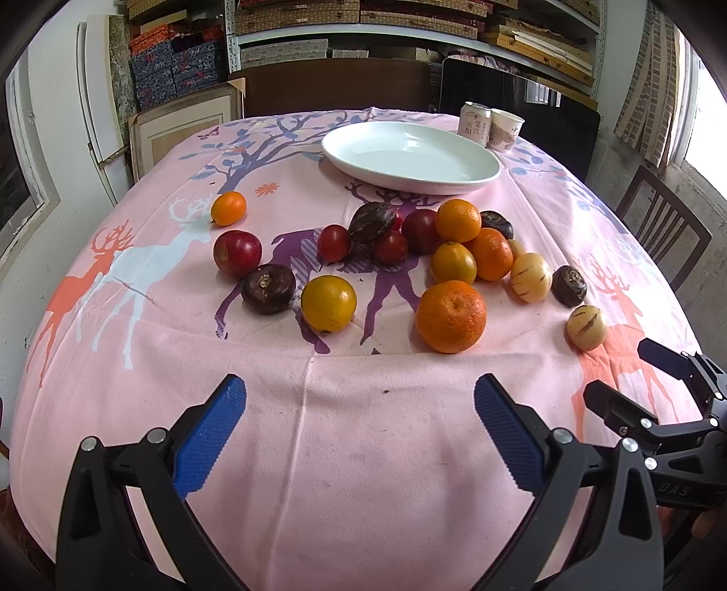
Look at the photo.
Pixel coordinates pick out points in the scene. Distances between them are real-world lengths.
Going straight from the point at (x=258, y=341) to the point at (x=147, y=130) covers 145.6 cm.
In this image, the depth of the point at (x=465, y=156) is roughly 38.8 cm.
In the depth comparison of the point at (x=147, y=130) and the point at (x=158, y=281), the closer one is the point at (x=158, y=281).
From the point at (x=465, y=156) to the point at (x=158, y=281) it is 45.5 cm.
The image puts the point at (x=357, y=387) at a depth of 15.8 cm.
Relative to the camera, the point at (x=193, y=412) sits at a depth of 7.6 cm.
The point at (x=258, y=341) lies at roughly 18.5 cm from the camera.
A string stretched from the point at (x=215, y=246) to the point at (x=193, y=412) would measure 16.3 cm.
